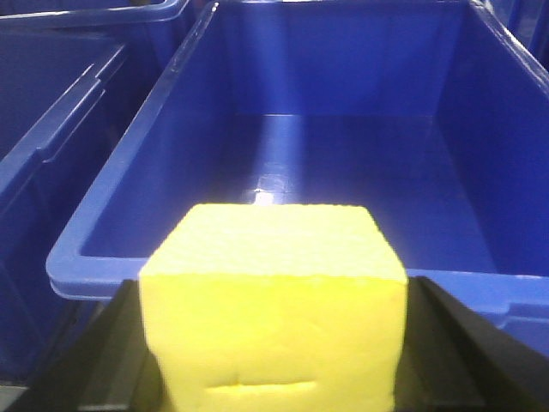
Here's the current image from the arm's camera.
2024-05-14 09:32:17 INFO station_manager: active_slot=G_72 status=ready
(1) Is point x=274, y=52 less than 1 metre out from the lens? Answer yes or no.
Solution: yes
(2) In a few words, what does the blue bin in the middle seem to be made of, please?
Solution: Smooth, hard plastic
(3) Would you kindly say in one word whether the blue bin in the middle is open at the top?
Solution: Yes
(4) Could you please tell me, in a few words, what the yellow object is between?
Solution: Two dark gripper fingers
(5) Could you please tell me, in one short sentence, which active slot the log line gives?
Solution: The active slot is G_72.
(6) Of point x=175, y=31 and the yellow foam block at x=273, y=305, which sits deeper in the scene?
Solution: point x=175, y=31
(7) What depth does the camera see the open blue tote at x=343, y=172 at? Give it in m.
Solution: 0.548 metres
